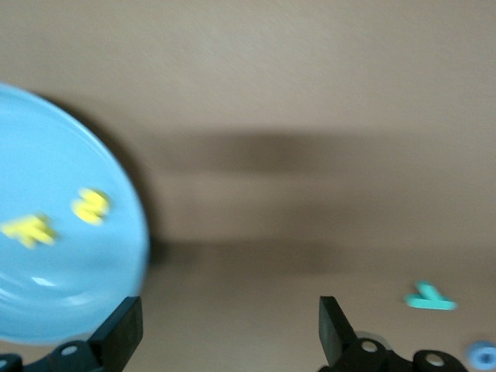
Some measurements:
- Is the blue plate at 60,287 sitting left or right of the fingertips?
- Left.
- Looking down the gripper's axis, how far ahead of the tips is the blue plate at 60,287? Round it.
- 0.07 m.
